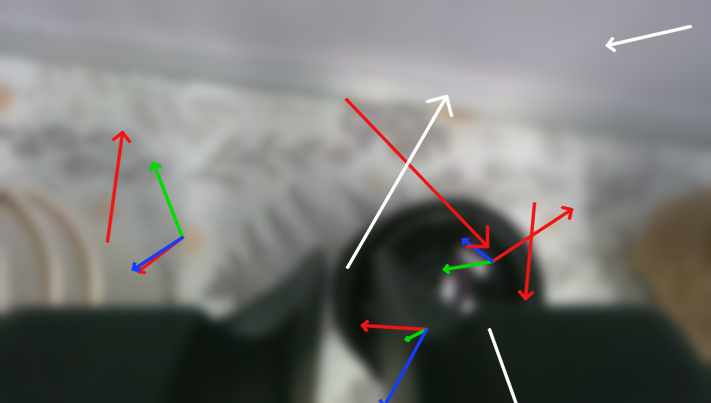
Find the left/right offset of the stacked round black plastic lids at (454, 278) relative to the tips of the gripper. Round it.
2 inches right
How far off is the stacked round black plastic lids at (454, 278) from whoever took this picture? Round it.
6 inches
